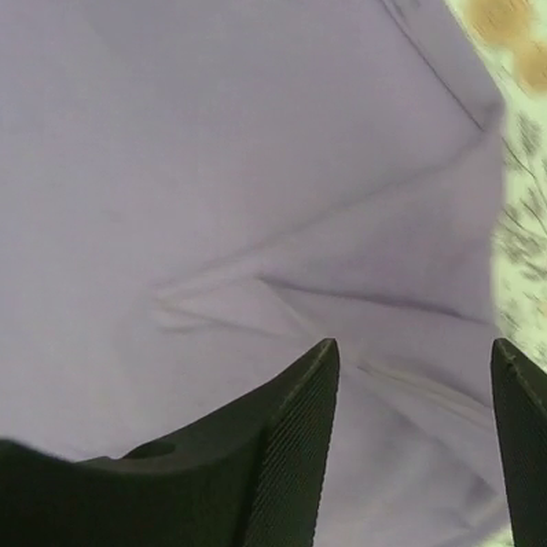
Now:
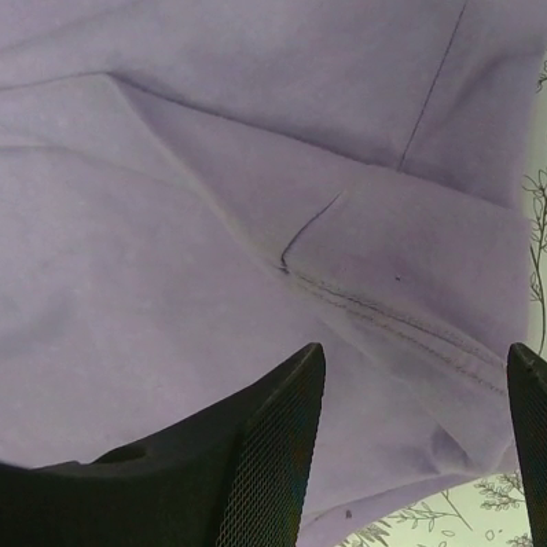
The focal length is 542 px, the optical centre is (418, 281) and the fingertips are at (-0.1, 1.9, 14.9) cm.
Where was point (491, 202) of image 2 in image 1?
[475, 321]
